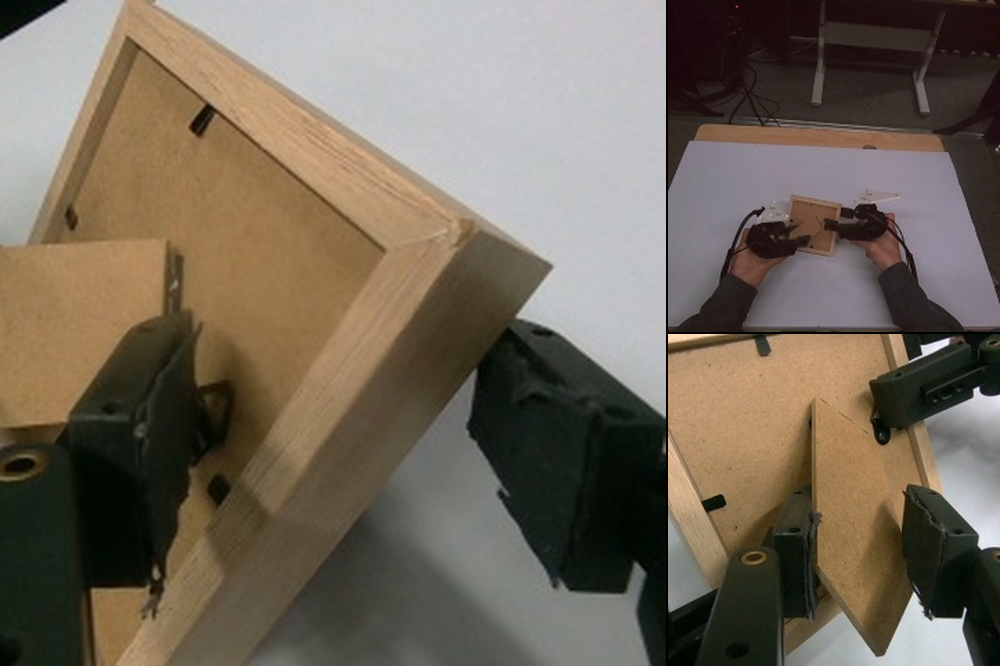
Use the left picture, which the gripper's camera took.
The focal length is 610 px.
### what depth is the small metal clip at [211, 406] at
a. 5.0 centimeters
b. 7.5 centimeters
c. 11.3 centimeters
c.

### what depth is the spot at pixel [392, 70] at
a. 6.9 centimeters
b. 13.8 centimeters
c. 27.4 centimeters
c.

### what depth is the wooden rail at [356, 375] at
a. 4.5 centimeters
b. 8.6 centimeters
b.

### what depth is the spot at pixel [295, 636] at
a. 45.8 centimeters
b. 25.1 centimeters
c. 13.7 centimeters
c.

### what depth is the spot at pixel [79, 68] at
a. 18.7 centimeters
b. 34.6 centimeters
b.

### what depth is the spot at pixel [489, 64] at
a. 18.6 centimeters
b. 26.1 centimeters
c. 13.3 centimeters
b.

